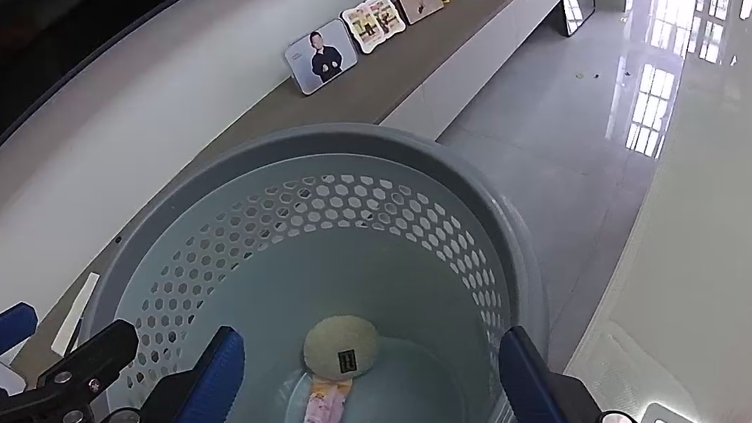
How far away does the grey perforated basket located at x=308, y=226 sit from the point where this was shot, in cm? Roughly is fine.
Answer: 34 centimetres.
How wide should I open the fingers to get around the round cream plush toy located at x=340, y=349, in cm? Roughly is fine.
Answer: 7 centimetres.
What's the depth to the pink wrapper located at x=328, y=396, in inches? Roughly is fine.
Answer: 16 inches.
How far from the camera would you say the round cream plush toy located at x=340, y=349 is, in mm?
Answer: 409 millimetres.
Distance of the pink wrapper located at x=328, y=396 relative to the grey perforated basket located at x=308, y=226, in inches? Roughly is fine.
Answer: 7 inches.
